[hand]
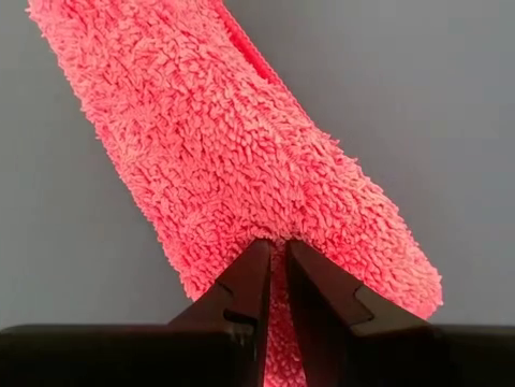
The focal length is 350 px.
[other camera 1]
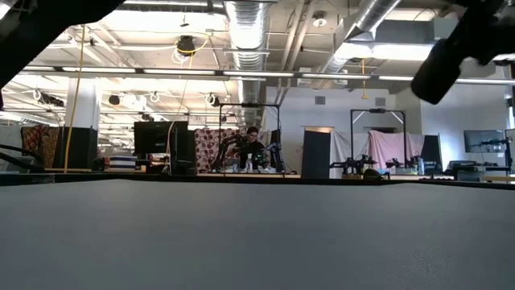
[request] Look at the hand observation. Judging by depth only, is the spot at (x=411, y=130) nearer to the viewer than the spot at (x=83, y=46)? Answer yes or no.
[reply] no
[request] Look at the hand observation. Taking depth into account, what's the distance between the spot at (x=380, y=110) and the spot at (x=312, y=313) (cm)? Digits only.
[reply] 9.9
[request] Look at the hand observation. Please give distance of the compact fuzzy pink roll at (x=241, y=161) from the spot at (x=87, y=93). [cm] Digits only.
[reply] 6.1
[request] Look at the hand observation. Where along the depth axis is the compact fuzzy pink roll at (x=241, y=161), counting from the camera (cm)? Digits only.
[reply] 10.9
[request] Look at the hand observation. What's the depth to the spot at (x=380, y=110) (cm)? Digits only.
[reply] 14.7
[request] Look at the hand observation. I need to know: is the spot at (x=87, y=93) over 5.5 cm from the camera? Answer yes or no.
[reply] yes
